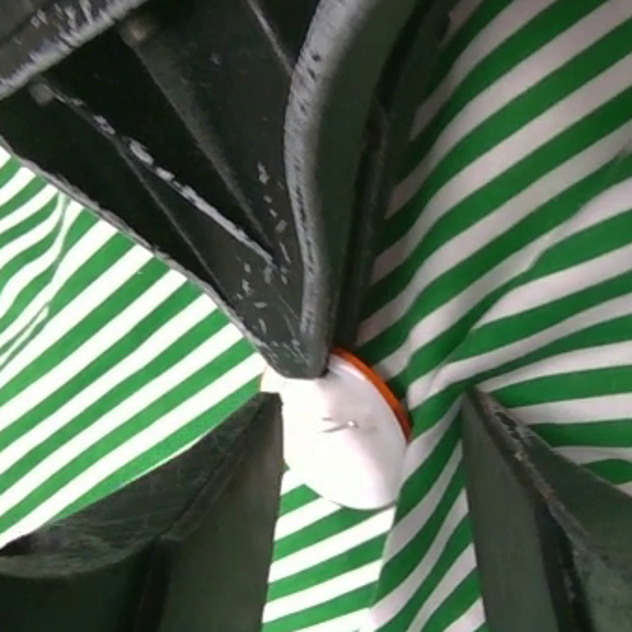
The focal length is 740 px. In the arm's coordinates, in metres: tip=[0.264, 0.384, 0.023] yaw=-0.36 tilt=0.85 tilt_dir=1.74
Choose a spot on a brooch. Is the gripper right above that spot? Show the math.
Brooch: pixel (345, 427)
Spot straight below the gripper: (377, 406)
Error right in the picture ≈ -0.009 m
Error up in the picture ≈ -0.007 m
Picture right, in the arm's axes = (cos(yaw), sin(yaw)) = (cos(-0.36), sin(-0.36)) = (0.936, -0.352)
Picture up, in the arm's axes = (-sin(yaw), cos(yaw)) = (0.352, 0.936)
Move = error right × picture right + error up × picture up = -0.009 × (0.936, -0.352) + (-0.007) × (0.352, 0.936) = (-0.011, -0.003) m
Goal = tip + move = (0.264, 0.384) + (-0.011, -0.003) = (0.253, 0.381) m
Distance to move = √((-0.011)² + (-0.003)²) = 0.011 m
Lined up (within 0.02 m)? 0.011 < 0.02, so yes
